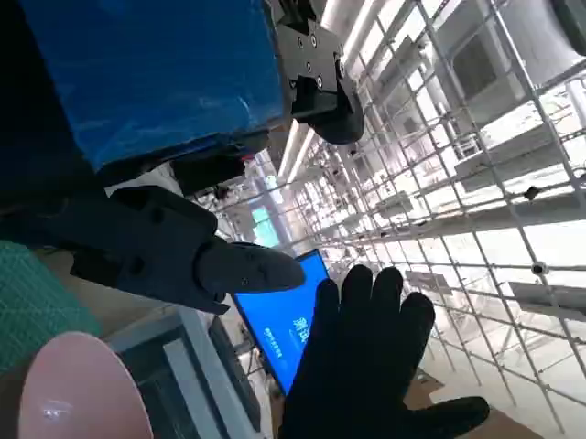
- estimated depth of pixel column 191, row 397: 99.7 cm
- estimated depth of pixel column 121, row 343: 105.1 cm
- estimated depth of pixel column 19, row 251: 45.3 cm
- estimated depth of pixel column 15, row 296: 40.8 cm
